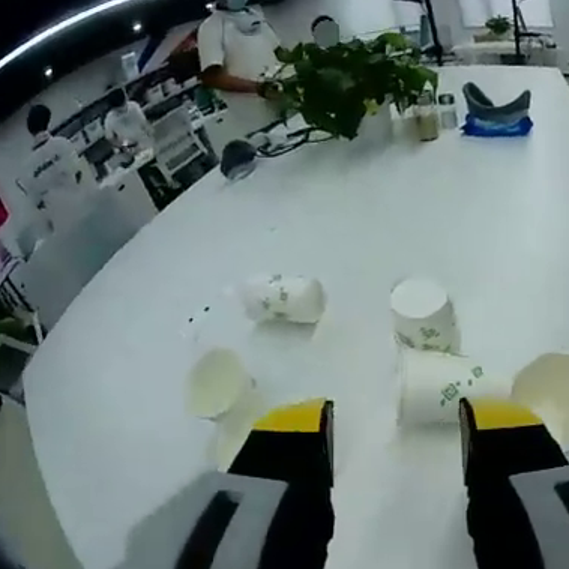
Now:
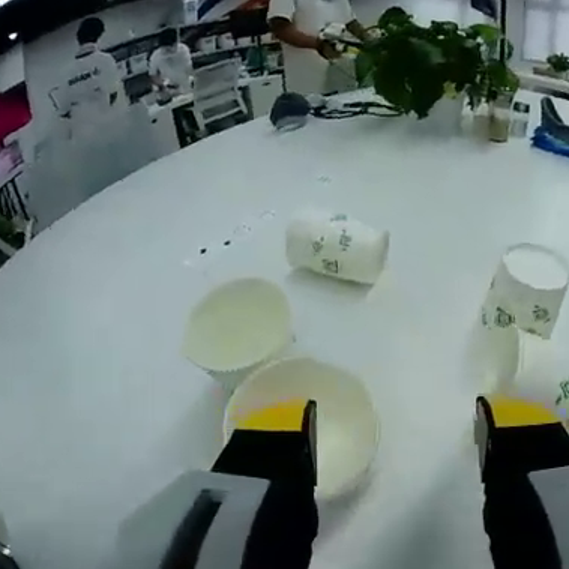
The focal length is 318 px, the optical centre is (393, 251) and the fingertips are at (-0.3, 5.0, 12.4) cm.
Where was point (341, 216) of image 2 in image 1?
[277, 276]
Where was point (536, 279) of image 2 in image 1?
[414, 309]
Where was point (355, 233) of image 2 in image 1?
[290, 288]
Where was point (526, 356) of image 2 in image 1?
[412, 374]
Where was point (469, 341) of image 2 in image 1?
[395, 357]
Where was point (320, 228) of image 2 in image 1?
[264, 290]
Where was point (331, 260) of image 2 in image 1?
[279, 312]
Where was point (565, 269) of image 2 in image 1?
[445, 290]
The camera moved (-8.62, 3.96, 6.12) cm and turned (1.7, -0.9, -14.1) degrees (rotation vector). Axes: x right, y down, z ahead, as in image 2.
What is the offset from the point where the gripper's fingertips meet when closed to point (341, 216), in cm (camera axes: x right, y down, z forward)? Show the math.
Same point in image 1: (277, 276)
Lens distortion: too large to triangulate
Estimated depth ≈ 30.1 cm
Right of the camera = (x - centre x) * depth / focal length = (341 - 393) * 30.1 / 318 = -4.9 cm
Down from the camera = (y - centre y) * depth / focal length = (216 - 251) * 30.1 / 318 = -3.3 cm
Offset = (right, down, depth) - fingertips = (-4.9, -3.3, 30.1) - (-0.3, 5.0, 12.4) = (-4.6, -8.3, 17.7) cm
If I closed now, would that point be between the fingertips? no
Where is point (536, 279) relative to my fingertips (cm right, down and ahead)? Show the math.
Same point in image 1: (414, 309)
Lens distortion: too large to triangulate
Estimated depth ≈ 20.0 cm
Right of the camera ≈ 9.8 cm
Down from the camera ≈ 1.9 cm
Offset = (right, down, depth) - fingertips = (9.8, 1.9, 20.0) - (-0.3, 5.0, 12.4) = (10.1, -3.1, 7.6) cm
If I closed now, would that point be between the fingertips? no
